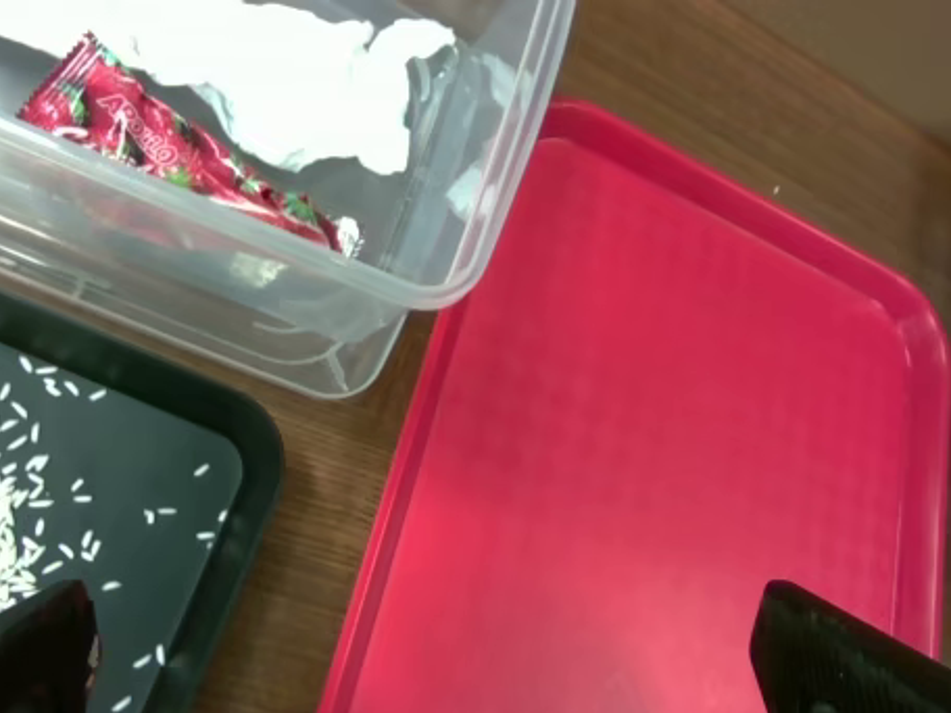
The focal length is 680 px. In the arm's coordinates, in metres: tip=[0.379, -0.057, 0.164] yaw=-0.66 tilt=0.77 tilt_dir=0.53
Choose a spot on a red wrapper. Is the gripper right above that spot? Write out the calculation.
Red wrapper: at (88, 105)
Spot straight below the gripper: (273, 572)
Error right in the picture ≈ -0.082 m
Error up in the picture ≈ 0.167 m
Picture right, in the arm's axes = (cos(yaw), sin(yaw)) = (cos(-0.66), sin(-0.66)) = (0.790, -0.613)
Picture up, in the arm's axes = (-sin(yaw), cos(yaw)) = (0.613, 0.790)
Move = error right × picture right + error up × picture up = -0.082 × (0.790, -0.613) + 0.167 × (0.613, 0.790) = (0.038, 0.182) m
New position = tip + move = (0.379, -0.057) + (0.038, 0.182) = (0.417, 0.125) m
Length of the move = √(0.038² + 0.182²) = 0.186 m
Lined up (within 0.02 m)? 0.186 ≥ 0.02, so no
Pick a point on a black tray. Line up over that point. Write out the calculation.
Black tray: at (217, 428)
Spot straight below the gripper: (273, 572)
Error right in the picture ≈ -0.025 m
Error up in the picture ≈ 0.052 m
Picture right, in the arm's axes = (cos(yaw), sin(yaw)) = (cos(-0.66), sin(-0.66)) = (0.790, -0.613)
Picture up, in the arm's axes = (-sin(yaw), cos(yaw)) = (0.613, 0.790)
Move = error right × picture right + error up × picture up = -0.025 × (0.790, -0.613) + 0.052 × (0.613, 0.790) = (0.012, 0.056) m
New position = tip + move = (0.379, -0.057) + (0.012, 0.056) = (0.391, -0.001) m
Length of the move = √(0.012² + 0.056²) = 0.057 m
Lined up already (within 0.02 m)? 0.057 ≥ 0.02, so no
